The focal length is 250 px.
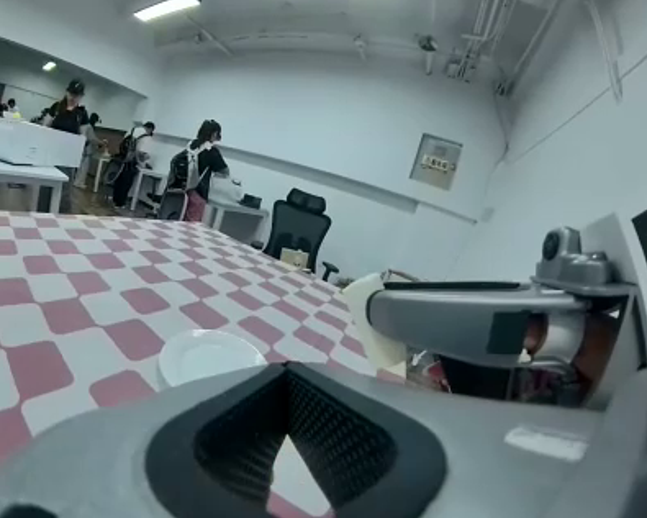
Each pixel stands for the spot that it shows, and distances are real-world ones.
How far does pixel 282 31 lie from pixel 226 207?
97.85 inches

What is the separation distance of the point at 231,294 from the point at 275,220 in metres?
1.568

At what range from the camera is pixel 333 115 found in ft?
9.288

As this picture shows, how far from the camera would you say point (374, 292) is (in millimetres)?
149

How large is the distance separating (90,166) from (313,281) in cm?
546.4

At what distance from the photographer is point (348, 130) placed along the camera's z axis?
2812mm

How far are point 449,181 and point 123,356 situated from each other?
3069mm

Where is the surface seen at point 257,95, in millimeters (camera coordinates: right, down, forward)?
(-862, -2327, 3017)

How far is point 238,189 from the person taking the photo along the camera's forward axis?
2.716m

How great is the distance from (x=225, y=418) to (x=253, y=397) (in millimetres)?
16

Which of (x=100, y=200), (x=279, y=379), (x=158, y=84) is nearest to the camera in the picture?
(x=279, y=379)

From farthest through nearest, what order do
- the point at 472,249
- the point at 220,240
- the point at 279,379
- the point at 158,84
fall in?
the point at 158,84, the point at 472,249, the point at 220,240, the point at 279,379

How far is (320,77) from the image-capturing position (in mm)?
2807

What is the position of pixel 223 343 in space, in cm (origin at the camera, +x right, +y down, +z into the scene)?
(-15.2, 13.5, 35.6)

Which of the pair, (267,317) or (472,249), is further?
(472,249)

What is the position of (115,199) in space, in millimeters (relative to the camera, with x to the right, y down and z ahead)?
(-3249, -938, 2996)

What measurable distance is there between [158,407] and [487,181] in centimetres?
321.2

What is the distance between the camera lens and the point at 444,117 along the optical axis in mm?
2543

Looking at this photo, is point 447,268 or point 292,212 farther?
point 447,268

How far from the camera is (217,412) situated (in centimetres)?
6.4

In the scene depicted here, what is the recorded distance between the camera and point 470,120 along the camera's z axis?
247.2 centimetres

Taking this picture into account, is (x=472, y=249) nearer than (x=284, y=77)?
Yes

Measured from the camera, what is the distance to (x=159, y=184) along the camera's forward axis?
133.39 inches
